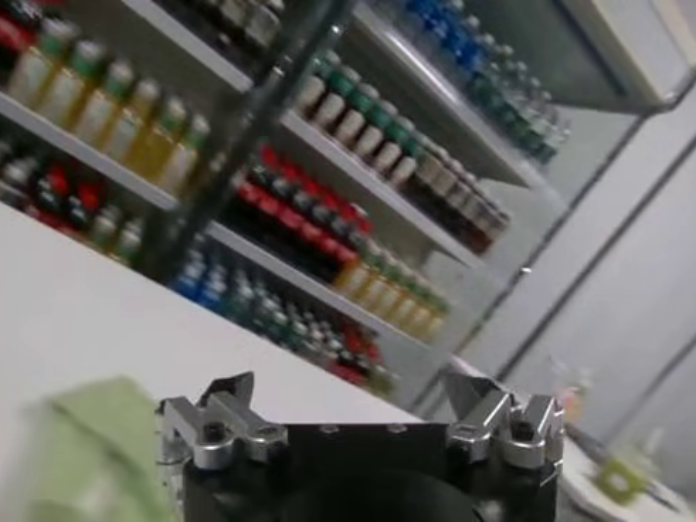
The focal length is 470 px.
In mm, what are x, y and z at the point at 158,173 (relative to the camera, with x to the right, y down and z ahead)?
(-487, -223, 1175)

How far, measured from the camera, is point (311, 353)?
1466 mm

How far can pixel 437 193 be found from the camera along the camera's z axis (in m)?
1.516

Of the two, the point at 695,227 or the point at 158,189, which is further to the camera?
the point at 695,227

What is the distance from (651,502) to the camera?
1.422 m

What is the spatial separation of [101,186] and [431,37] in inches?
40.56

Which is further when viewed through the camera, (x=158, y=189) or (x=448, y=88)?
(x=448, y=88)

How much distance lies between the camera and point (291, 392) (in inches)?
20.77

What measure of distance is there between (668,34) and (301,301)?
1465 millimetres

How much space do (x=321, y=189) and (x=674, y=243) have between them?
247.2 centimetres

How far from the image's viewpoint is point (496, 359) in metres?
2.746

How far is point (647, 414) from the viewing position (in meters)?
3.276

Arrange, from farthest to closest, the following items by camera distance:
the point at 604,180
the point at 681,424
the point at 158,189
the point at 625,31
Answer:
the point at 681,424, the point at 604,180, the point at 625,31, the point at 158,189

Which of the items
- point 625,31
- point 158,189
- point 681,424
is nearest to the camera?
point 158,189

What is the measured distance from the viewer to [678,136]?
2.608m

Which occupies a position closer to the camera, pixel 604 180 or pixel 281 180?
pixel 281 180

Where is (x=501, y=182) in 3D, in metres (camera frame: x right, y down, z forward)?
(0.579, -0.298, 1.809)

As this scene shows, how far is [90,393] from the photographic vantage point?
31.8 centimetres

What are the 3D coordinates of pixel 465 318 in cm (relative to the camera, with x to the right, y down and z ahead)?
(40.3, 19.7, 162.8)

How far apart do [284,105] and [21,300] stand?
2.895 feet

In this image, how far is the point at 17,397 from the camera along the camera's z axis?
0.275 m

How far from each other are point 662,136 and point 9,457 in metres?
3.085

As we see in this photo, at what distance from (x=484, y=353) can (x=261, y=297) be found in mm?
1704
